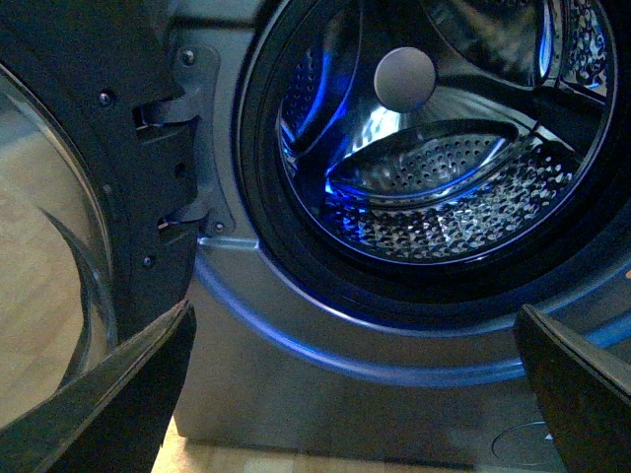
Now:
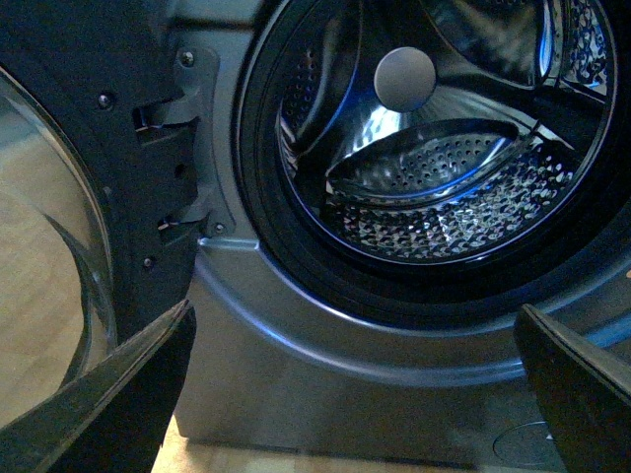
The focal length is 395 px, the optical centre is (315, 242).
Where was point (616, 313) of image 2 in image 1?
[615, 314]
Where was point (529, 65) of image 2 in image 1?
[529, 66]
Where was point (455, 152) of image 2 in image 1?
[455, 152]
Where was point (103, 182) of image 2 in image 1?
[102, 180]
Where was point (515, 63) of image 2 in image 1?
[514, 64]
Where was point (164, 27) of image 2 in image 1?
[164, 25]
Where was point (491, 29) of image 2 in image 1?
[490, 29]
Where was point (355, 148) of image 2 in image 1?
[354, 148]
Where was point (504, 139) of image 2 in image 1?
[503, 140]
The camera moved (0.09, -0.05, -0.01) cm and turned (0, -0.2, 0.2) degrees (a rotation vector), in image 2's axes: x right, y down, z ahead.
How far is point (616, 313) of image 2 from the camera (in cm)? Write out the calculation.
Same point in image 1: (615, 314)
Lens distortion: small
Without the rotation = (615, 314) rotated by (0, 0.2, -0.2) degrees = (617, 313)
Disparity in x = 617 - 616 = 1 px, too small to triangulate
Depth by eye ≈ 39.9 cm
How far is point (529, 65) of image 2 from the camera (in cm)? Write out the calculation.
Same point in image 1: (529, 66)
Lens distortion: small
Without the rotation = (529, 66) rotated by (0, 0.2, -0.2) degrees = (530, 65)
Disparity in x = 530 - 529 = 1 px, too small to triangulate
Depth by eye ≈ 68.4 cm
